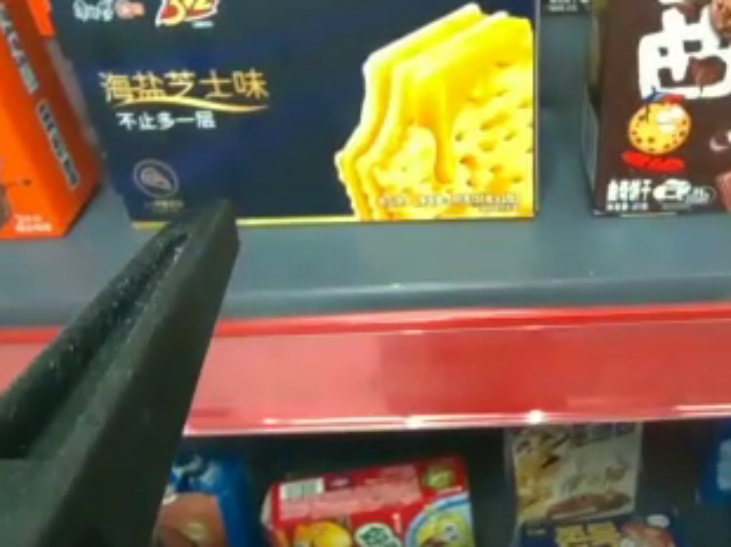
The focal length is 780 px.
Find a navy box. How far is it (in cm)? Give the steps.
Pixel: (303, 53)
Endpoints: (76, 74), (533, 65)
Size in the image = sqrt((533 - 76)^2 + (74 - 65)^2) = 457 px
Actual size ≈ 15.9 cm
Distance = focal length * actual size / size in the image = 780 * 15.9 / 457 = 27.1 cm
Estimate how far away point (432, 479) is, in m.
0.604
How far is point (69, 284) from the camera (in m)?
0.292
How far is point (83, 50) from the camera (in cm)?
26.4
